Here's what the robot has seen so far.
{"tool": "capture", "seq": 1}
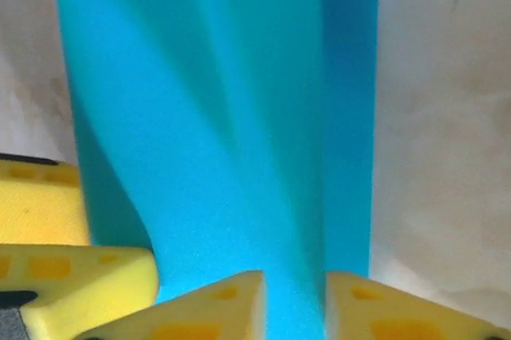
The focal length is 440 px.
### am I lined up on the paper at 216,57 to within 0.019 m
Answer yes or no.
no

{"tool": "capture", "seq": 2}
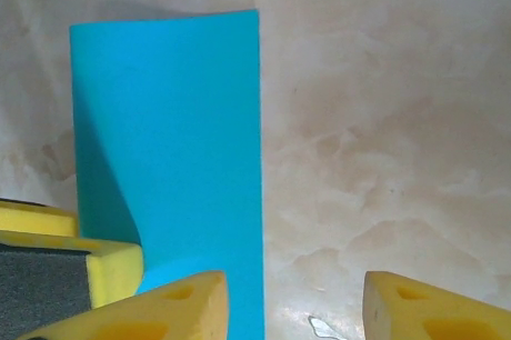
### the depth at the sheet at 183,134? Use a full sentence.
The estimated depth of the sheet at 183,134 from the camera is 0.188 m.

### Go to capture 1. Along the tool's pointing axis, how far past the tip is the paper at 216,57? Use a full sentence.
The gripper's remaining advance to be level with the paper at 216,57 is 0.029 m.

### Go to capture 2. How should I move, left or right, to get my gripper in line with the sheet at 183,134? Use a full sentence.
The side of the gripper that the sheet at 183,134 is on is the left.

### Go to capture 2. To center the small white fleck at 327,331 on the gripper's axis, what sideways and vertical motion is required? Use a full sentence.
The alignment correction needed for the small white fleck at 327,331 in the gripper's frame is 0.012 m to the right and 0.064 m down.

